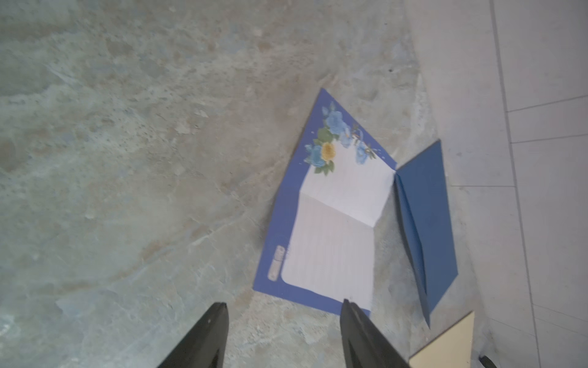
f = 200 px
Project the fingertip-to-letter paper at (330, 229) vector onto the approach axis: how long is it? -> 0.099 m
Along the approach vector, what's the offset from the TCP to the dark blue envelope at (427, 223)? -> 0.166 m
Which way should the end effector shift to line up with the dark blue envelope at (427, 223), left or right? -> Right
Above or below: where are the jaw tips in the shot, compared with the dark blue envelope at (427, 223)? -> Below
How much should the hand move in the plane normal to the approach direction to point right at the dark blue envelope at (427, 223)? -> 0.190 m to the right / 0.070 m down
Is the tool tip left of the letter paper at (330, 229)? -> Yes
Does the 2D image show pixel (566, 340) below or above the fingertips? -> Below
